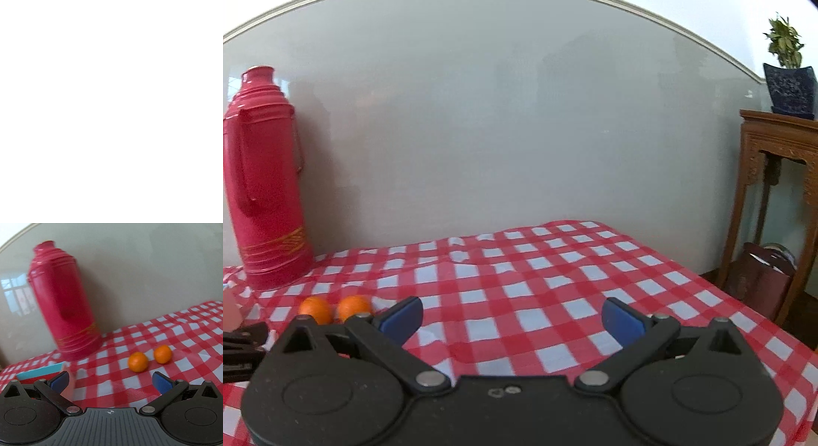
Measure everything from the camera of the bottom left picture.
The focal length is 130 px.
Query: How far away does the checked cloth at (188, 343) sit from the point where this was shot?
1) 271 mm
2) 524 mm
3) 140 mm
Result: 1) 271 mm
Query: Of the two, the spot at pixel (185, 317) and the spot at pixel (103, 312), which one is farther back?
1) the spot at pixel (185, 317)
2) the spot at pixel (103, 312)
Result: 2) the spot at pixel (103, 312)
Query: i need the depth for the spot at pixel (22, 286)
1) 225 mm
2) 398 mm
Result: 2) 398 mm
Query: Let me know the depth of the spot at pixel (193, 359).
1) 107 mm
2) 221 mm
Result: 2) 221 mm
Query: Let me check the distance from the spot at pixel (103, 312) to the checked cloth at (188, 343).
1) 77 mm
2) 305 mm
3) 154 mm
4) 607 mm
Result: 2) 305 mm
